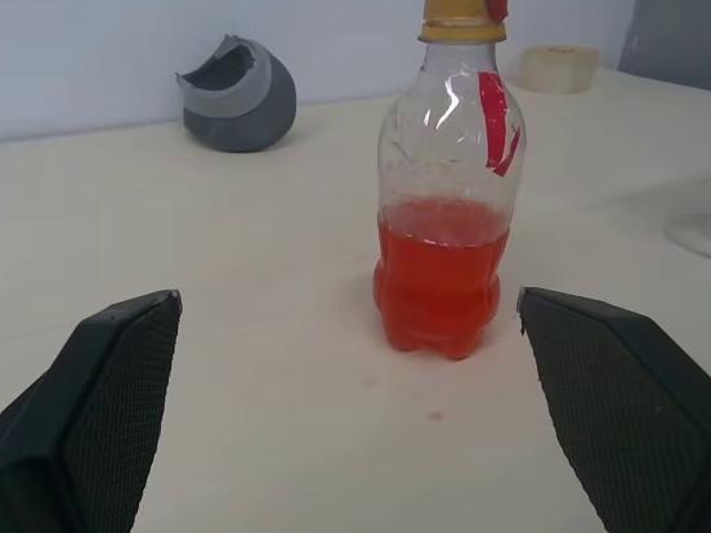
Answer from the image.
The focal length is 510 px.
### If a gripper is opened to exactly fit the red-orange drink and then used on the yellow cap @ (466, 9), would the opening be too narrow or too wide?
too wide

### Held up at the same distance, which would hide a smaller area of the wall behind it, the red-orange drink or the yellow cap @ (466, 9)?
the yellow cap

### If the items were listed from top to bottom as they appear in the image, would the bottle @ (452, 137) come before the red-orange drink?
yes

